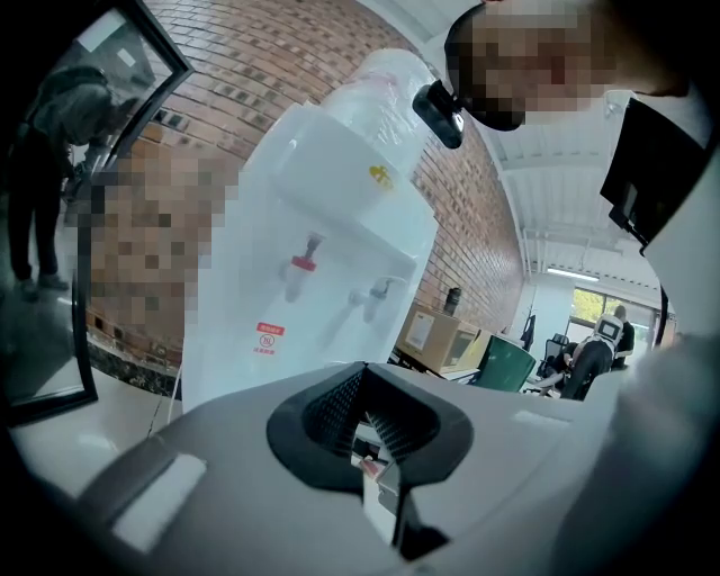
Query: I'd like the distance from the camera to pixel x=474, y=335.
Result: I'd estimate 0.683 m.
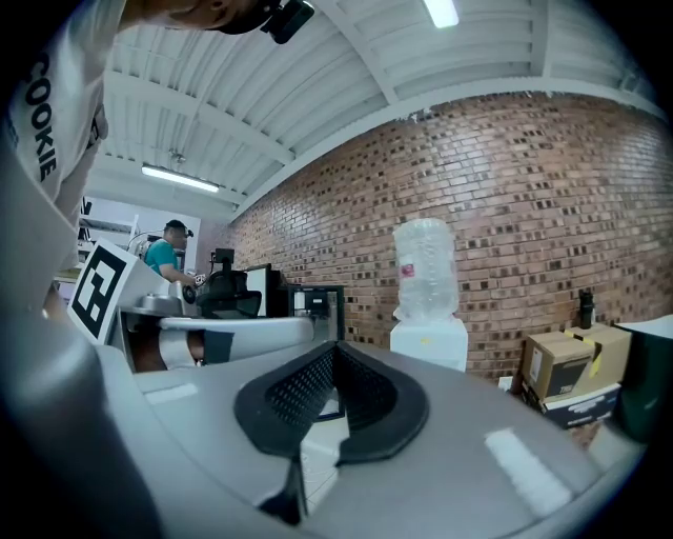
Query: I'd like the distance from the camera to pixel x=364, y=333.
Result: I'd estimate 1.086 m.
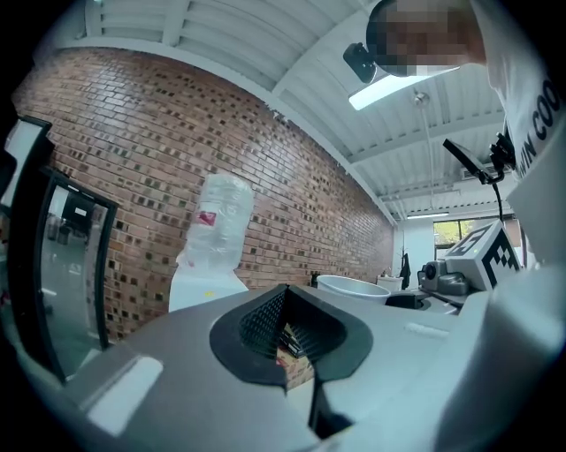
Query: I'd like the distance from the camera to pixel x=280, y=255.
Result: I'd estimate 1.090 m.
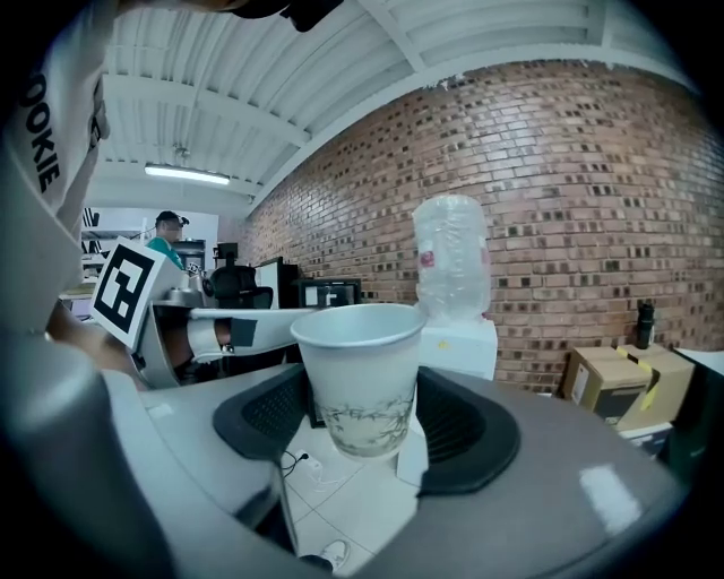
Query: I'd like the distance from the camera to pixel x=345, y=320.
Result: I'd estimate 0.105 m.
